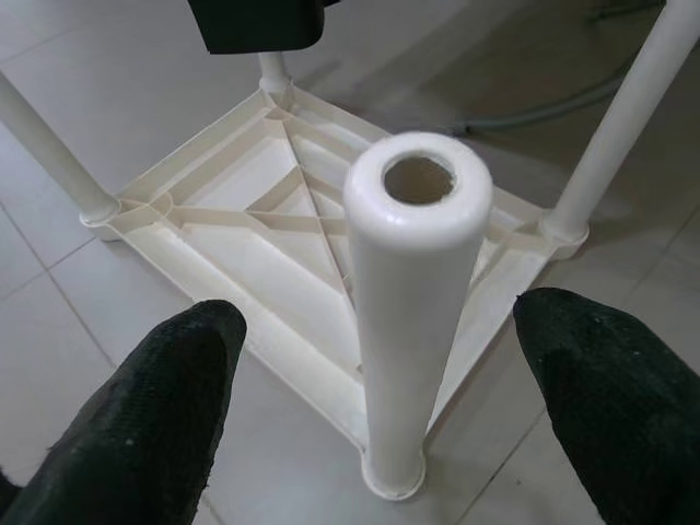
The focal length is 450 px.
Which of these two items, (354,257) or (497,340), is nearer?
(354,257)

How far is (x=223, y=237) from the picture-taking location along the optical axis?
1.916ft

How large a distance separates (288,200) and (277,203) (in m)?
0.016

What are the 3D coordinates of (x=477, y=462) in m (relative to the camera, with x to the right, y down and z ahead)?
(0.120, 0.195, 0.436)

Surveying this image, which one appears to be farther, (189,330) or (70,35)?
(70,35)

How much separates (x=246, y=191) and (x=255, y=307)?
19.3 centimetres

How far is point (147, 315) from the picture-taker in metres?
0.539

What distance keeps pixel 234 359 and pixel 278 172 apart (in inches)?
22.60

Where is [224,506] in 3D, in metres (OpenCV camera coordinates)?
(-0.123, 0.230, 0.421)

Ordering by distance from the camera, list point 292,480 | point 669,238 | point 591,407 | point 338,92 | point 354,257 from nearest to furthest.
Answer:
1. point 591,407
2. point 354,257
3. point 292,480
4. point 669,238
5. point 338,92

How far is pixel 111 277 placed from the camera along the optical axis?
0.574 meters

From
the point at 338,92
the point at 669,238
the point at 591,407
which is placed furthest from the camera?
the point at 338,92

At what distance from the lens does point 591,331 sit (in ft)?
0.249

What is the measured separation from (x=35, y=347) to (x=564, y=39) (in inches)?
38.08

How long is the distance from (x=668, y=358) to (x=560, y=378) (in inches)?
0.66

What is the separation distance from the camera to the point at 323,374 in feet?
1.546

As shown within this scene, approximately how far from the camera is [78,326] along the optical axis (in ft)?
1.780

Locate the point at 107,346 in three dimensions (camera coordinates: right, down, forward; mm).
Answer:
(-290, 97, 522)

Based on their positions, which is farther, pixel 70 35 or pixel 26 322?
pixel 70 35

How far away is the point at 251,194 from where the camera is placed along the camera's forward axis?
2.056 ft

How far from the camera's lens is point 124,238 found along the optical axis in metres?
0.572

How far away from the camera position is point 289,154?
66.1 cm
